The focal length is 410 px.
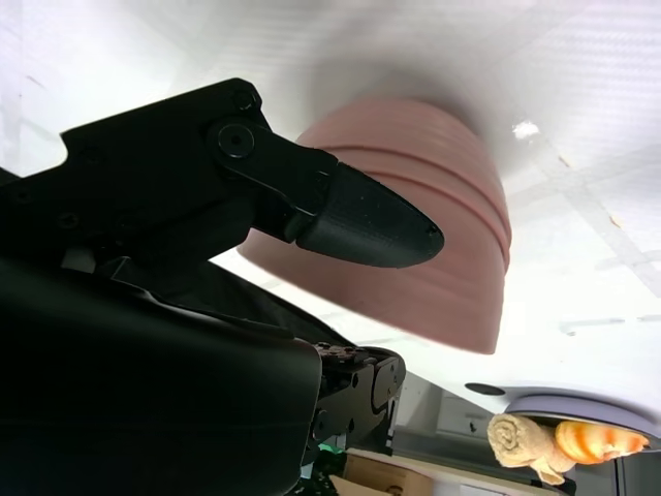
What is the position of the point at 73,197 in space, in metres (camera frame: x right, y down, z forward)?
(-0.048, -0.010, 0.074)

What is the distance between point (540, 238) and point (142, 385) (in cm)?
26.4

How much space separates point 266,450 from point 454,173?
11.0cm

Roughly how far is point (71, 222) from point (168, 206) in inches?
0.68

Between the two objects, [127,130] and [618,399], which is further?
[618,399]

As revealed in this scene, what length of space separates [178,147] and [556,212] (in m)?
0.231

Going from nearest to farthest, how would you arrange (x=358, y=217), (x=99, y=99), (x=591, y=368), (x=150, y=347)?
(x=150, y=347)
(x=358, y=217)
(x=99, y=99)
(x=591, y=368)

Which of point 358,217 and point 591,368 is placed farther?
point 591,368

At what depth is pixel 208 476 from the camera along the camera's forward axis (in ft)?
0.243

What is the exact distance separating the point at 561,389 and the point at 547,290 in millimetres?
254

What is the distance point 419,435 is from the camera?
174.5 centimetres

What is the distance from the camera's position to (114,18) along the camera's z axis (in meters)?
0.207

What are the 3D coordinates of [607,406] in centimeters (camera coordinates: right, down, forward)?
(32.5, 18.5, 47.6)

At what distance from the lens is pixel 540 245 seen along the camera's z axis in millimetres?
274

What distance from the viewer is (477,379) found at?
56.0 cm

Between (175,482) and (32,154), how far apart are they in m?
0.395

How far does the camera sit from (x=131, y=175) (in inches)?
3.15

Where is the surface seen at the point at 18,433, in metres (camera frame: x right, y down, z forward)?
(-0.044, 0.026, 0.056)

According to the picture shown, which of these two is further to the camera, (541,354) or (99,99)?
(541,354)

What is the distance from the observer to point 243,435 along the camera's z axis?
0.079 m

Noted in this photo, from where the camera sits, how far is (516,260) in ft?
0.974

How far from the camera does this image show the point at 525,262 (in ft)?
0.971

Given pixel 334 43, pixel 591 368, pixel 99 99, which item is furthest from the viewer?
pixel 591 368
